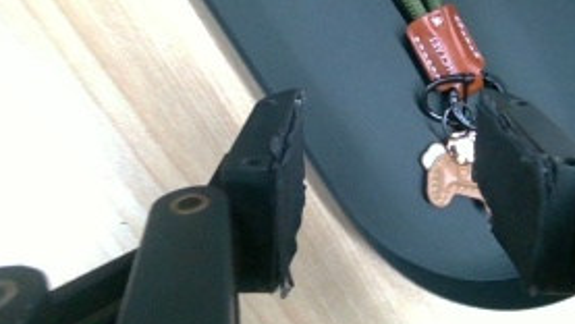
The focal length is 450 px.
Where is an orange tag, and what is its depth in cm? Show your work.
Location: (439, 38)
Edge pixels: (426, 16), (469, 92)
Size in the image = sqrt((469 - 426)**2 + (92 - 16)**2) = 87 px
Actual size ~ 3.8 cm
Depth = focal length * actual size / size in the image = 450 * 3.8 / 87 = 19.7 cm
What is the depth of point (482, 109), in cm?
9.5
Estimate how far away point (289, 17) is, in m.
0.201
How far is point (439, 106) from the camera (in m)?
0.202
